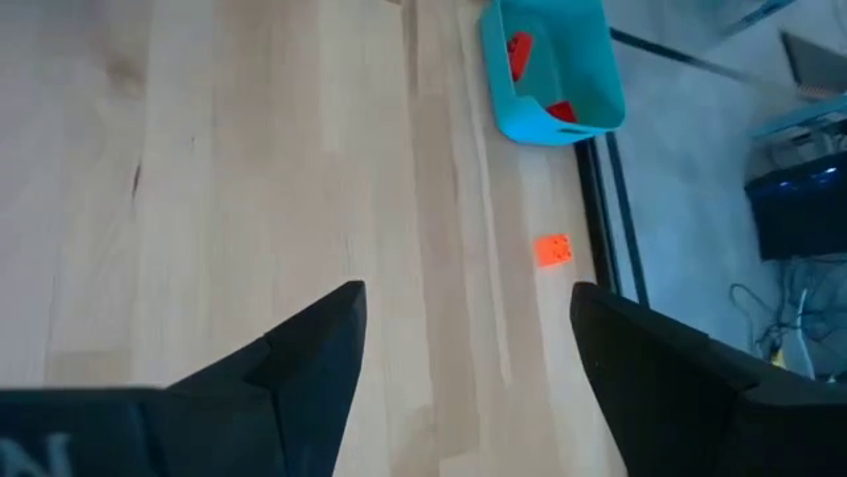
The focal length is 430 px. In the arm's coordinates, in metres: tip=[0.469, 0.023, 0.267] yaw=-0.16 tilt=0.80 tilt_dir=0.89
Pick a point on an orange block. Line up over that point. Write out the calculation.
Orange block: pixel (553, 253)
Spot straight below the gripper: (279, 355)
Offset right in the picture ≈ 0.285 m
Offset up in the picture ≈ 0.115 m
Picture right, in the arm's axes = (cos(yaw), sin(yaw)) = (cos(-0.16), sin(-0.16)) = (0.987, -0.159)
Picture up, in the arm's axes = (-sin(yaw), cos(yaw)) = (0.159, 0.987)
Move = offset right * picture right + offset up * picture up = 0.285 * (0.987, -0.159) + 0.115 * (0.159, 0.987) = (0.300, 0.068) m
Goal = tip + move = (0.469, 0.023) + (0.300, 0.068) = (0.769, 0.091) m
Distance to move = sqrt(0.300^2 + 0.068^2) = 0.308 m
Lined up to begin with (within 0.02 m)? 0.308 >= 0.02, so no
